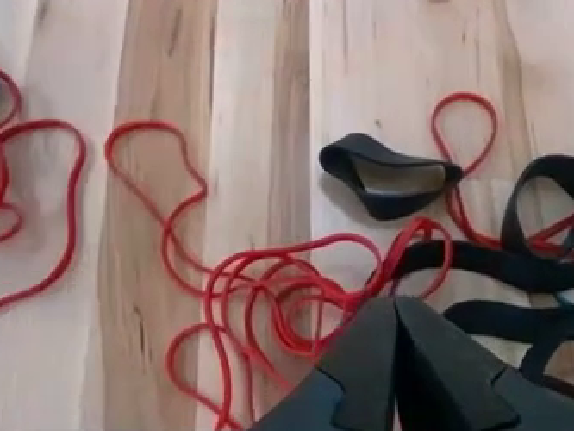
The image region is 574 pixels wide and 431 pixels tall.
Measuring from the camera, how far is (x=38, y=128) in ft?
0.85

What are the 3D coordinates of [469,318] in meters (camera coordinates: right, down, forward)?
(0.071, 0.040, 0.209)

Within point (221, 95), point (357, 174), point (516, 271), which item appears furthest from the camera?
point (221, 95)

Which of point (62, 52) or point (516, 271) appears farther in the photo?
point (62, 52)

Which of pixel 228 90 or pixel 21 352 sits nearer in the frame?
pixel 21 352

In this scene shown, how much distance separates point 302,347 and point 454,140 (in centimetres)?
11.1

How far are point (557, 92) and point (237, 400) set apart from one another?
193mm

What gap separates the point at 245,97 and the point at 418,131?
0.08 m

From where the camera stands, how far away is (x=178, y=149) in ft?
0.82

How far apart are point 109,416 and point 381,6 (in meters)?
0.22

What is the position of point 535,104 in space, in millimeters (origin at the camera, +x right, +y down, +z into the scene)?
(113, -51, 243)

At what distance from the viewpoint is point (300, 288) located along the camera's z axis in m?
0.22

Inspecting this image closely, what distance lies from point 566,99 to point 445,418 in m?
0.22

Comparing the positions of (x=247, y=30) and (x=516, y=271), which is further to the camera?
(x=247, y=30)

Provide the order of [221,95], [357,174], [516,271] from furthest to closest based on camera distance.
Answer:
[221,95], [357,174], [516,271]

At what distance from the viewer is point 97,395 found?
0.22 meters

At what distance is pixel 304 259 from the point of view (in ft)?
0.75

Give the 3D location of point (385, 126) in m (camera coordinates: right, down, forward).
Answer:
(0.044, -0.039, 0.246)

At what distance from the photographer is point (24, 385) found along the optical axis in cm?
22.4

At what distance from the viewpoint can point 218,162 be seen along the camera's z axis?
0.25m

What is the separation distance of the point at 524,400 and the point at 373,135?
19.2 centimetres

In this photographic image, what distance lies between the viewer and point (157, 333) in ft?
0.74

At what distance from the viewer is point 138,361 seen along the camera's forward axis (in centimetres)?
22.3
